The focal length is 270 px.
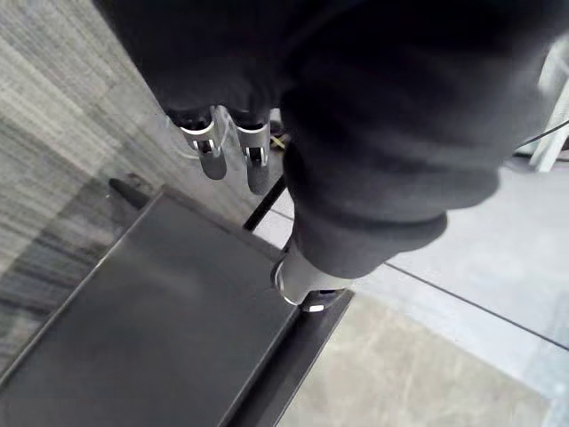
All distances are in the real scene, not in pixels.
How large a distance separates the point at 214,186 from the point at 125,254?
1.585ft

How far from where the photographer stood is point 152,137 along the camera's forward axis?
0.66 m

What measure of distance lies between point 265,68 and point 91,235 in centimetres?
73.7

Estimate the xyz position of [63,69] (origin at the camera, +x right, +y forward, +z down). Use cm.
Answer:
(-42.4, 49.5, -28.3)

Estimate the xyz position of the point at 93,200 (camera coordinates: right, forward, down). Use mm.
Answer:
(-451, 612, -48)

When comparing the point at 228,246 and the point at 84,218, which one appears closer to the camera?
the point at 228,246

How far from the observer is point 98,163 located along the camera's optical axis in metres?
0.59

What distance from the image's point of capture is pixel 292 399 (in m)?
0.23

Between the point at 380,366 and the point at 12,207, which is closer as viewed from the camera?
the point at 380,366

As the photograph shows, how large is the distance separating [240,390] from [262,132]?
230 mm

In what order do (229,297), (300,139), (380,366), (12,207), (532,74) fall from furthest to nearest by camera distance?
(12,207)
(229,297)
(380,366)
(300,139)
(532,74)

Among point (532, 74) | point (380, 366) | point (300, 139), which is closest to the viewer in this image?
point (532, 74)

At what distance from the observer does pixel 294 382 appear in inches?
9.15

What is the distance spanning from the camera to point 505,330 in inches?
22.05

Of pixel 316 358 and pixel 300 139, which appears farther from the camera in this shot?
pixel 316 358

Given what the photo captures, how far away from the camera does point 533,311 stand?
55.7 cm

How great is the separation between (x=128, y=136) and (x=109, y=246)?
31.0 cm

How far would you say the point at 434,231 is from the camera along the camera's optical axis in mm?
79

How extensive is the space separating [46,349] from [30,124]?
0.40 metres

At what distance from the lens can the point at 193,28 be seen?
66 mm

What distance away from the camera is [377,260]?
93 mm

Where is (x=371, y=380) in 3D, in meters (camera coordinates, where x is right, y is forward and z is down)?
(0.063, 0.211, 0.125)

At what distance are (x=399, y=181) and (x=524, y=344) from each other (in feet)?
2.31
